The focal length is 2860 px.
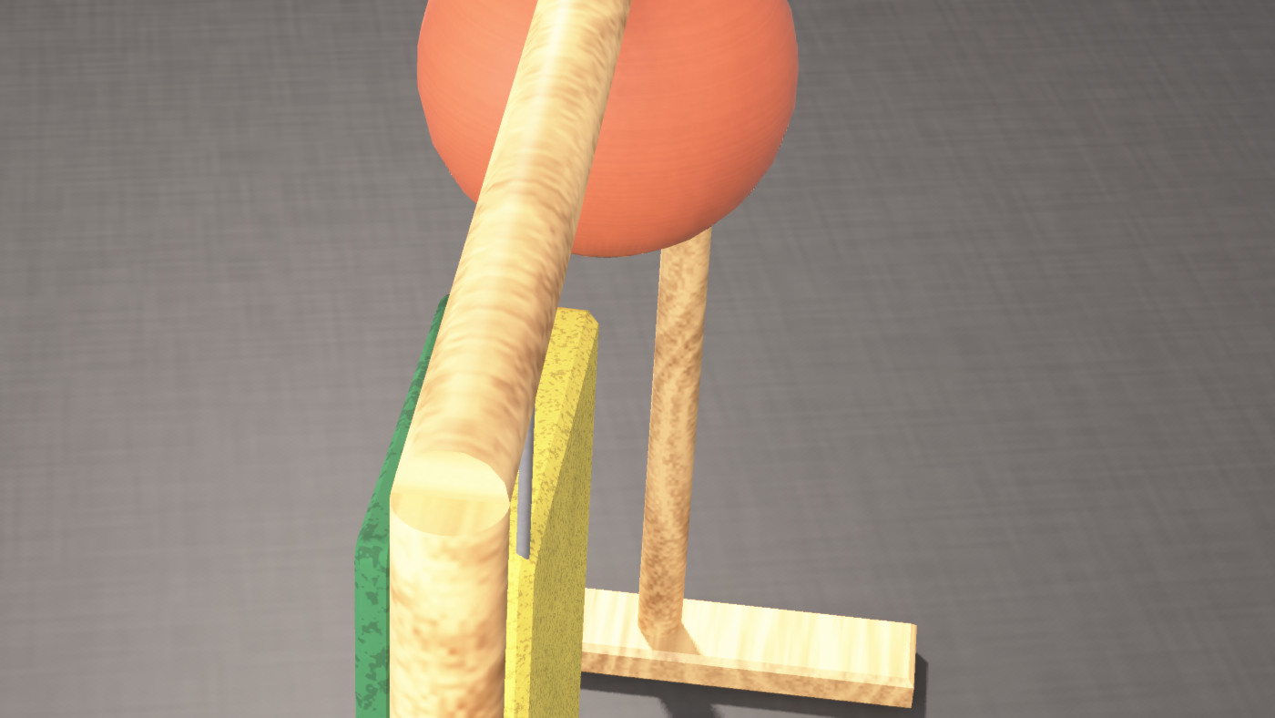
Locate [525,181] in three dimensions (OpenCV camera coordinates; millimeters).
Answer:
(-15, -23, 372)

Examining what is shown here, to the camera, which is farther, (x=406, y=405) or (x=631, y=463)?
(x=631, y=463)

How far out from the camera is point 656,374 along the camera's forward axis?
0.830 meters

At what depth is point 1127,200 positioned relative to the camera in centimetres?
113.3

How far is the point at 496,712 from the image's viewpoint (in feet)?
1.121

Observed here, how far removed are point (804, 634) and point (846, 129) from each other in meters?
0.335

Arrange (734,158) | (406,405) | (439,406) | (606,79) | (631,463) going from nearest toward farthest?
1. (439,406)
2. (606,79)
3. (406,405)
4. (734,158)
5. (631,463)

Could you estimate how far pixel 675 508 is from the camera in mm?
854

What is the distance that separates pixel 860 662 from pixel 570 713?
1.245ft

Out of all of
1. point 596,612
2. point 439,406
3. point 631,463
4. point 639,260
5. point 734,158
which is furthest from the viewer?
point 639,260

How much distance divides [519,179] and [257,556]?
56.9 centimetres

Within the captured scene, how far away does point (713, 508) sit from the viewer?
3.139ft

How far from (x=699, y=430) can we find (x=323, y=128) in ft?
0.801

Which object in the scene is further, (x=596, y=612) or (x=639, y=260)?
(x=639, y=260)

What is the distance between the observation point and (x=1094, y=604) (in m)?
0.925

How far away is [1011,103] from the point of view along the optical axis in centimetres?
119.3

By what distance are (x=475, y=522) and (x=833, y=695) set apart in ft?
1.856

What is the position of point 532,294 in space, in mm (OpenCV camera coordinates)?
(-13, -8, 353)

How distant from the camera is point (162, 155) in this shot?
112.5 cm

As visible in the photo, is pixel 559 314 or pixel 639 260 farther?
pixel 639 260

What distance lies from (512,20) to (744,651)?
0.437 metres

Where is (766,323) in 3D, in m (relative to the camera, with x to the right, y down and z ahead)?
(0.047, -0.013, 1.050)

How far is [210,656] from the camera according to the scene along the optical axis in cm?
88.3
